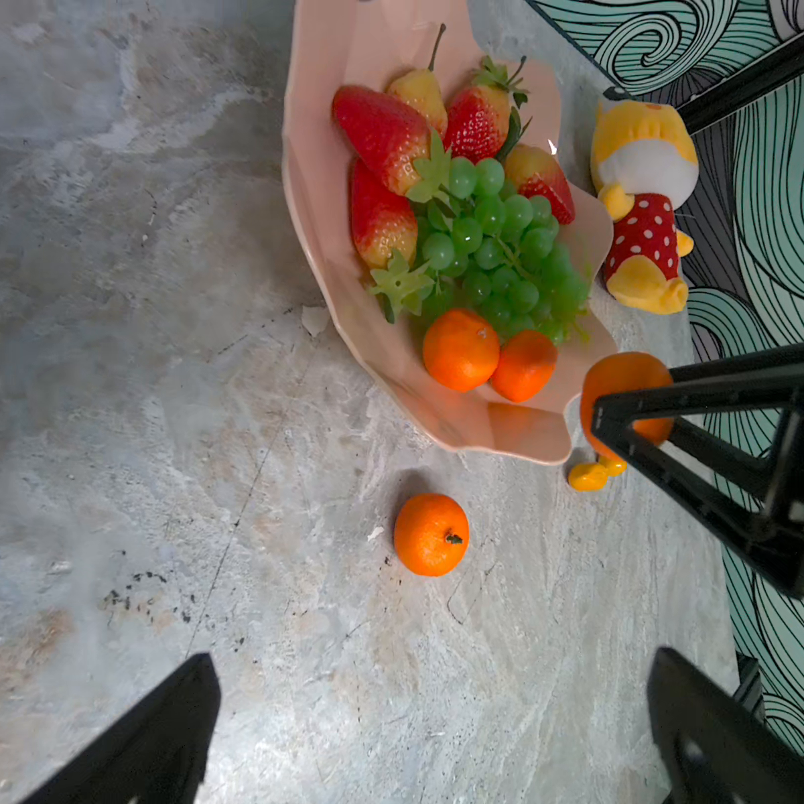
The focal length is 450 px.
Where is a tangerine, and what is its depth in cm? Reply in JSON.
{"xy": [433, 534], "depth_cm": 23.8}
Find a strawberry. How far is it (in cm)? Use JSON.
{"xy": [532, 169], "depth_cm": 28.2}
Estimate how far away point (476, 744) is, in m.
0.276
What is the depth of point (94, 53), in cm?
18.4
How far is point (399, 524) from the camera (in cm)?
24.5
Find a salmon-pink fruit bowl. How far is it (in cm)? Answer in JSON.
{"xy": [358, 43], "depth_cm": 21.9}
